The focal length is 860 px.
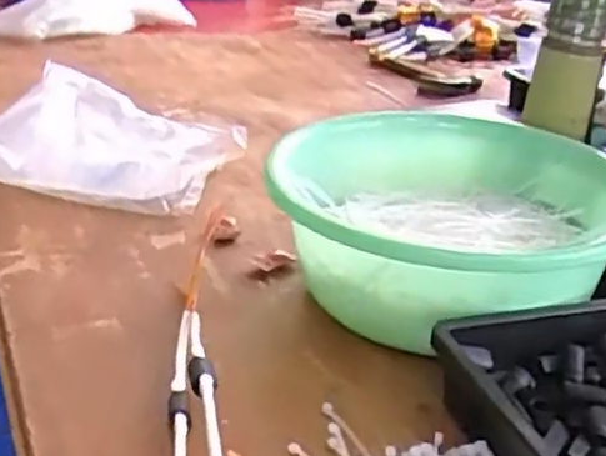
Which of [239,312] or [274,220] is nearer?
[239,312]

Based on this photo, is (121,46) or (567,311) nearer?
(567,311)

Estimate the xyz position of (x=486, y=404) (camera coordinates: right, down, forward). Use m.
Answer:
(0.115, 0.111, 0.536)

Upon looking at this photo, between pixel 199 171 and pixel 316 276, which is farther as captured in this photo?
pixel 199 171

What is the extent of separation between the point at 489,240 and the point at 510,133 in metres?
0.172

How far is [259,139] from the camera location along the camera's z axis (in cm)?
113.9

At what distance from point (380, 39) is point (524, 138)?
28.33 inches

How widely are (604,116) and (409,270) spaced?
493mm

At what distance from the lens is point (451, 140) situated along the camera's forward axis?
842mm

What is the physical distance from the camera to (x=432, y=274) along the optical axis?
591 mm

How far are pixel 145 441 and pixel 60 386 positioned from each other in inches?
3.38

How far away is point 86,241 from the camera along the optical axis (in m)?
0.822

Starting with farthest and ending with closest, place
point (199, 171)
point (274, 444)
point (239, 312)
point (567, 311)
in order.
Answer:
point (199, 171) > point (239, 312) > point (567, 311) > point (274, 444)

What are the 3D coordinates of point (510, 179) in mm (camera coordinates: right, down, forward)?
(201, -47, 831)

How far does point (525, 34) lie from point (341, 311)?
1002 millimetres

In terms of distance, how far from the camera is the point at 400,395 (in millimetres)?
623

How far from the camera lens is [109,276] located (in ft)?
2.473

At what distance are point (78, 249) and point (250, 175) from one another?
229 mm

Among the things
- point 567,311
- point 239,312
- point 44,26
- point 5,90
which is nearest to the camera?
point 567,311

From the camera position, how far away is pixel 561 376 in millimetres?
613

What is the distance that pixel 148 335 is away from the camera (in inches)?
26.27

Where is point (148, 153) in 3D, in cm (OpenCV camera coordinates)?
(-16.1, -7.8, 91.3)

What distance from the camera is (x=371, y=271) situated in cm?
61.9
